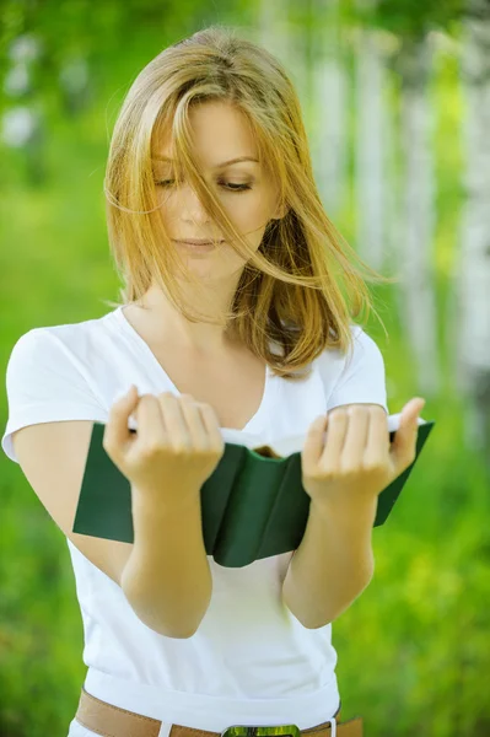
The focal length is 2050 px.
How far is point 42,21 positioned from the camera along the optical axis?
244 inches

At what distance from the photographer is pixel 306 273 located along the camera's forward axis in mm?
2734

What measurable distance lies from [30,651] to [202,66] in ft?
12.9

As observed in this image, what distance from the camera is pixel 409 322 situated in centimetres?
1118

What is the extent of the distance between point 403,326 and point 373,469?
966 centimetres

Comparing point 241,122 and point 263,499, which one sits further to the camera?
point 241,122

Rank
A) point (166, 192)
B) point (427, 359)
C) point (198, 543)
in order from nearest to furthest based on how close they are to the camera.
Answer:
point (198, 543) → point (166, 192) → point (427, 359)

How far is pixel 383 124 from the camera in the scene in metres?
14.3

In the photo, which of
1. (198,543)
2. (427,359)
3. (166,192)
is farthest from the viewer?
(427,359)

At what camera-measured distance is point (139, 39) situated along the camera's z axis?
818 centimetres

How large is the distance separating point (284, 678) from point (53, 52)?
16.7 ft

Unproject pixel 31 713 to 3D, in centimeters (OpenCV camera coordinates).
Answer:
(-61, 98, 586)

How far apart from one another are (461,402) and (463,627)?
2.28 m

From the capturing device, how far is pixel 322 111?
16.0 m

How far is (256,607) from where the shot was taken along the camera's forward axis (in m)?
2.30

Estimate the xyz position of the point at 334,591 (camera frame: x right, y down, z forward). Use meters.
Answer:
(0.10, 0.24, 2.19)

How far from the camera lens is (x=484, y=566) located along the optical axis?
6.60 m

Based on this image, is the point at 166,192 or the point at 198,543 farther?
the point at 166,192

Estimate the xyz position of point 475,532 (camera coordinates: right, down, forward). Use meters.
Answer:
(0.77, 0.55, 6.89)

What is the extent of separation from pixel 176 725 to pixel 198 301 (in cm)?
59

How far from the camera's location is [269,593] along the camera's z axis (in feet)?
7.62

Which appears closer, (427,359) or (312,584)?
(312,584)

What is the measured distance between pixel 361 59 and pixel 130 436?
38.5 feet
